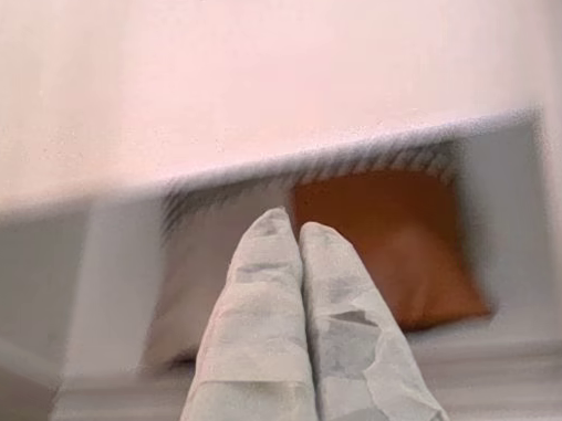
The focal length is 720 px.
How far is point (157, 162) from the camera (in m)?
0.546
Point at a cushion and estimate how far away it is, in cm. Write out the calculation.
Position in the image: (401, 243)
Opposite edges: (365, 170), (411, 331)
Apparent size = sqrt((411 - 365)^2 + (331 - 170)^2) = 167 px
True size ≈ 20.4 cm
Depth = focal length * true size / apparent size = 720 * 20.4 / 167 = 88.0 cm
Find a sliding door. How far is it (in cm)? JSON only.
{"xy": [284, 27], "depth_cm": 54.6}
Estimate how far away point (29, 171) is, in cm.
60.4
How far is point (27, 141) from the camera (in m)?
0.620
